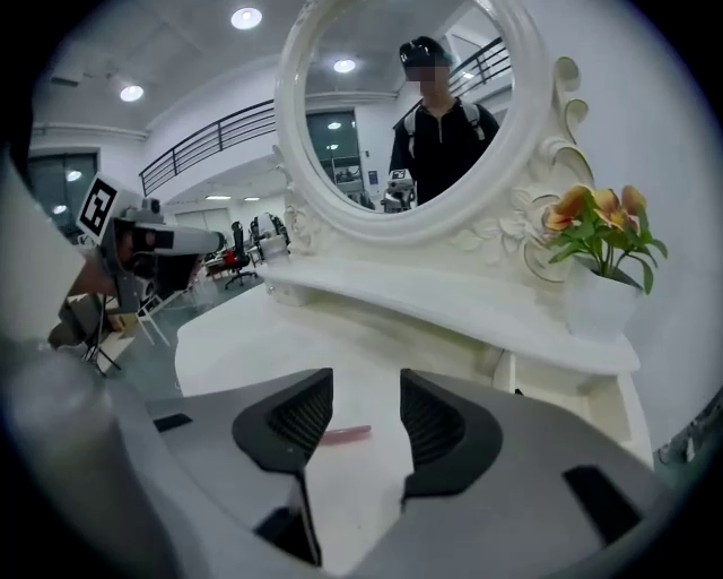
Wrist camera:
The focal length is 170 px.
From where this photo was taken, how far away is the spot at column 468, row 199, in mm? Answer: 193 mm
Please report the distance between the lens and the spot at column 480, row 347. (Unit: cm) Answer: 22.8 cm
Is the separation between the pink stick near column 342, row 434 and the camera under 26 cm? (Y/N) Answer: Y
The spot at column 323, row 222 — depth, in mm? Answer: 379 mm
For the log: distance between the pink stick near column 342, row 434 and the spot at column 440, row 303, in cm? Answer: 18.3 cm
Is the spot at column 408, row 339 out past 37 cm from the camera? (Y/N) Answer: N
